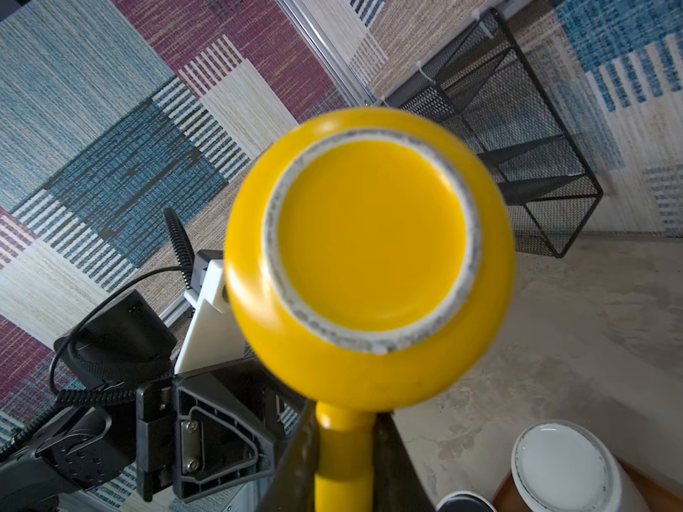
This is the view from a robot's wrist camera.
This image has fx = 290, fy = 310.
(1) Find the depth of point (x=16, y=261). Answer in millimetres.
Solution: Approximately 552 mm
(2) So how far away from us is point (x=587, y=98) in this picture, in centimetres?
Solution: Approximately 38 cm
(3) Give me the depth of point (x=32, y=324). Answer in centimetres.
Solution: Approximately 57 cm
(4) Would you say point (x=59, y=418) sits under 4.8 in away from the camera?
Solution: No
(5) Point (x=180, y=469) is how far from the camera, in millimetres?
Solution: Approximately 178 mm
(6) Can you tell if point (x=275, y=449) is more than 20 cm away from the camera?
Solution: No
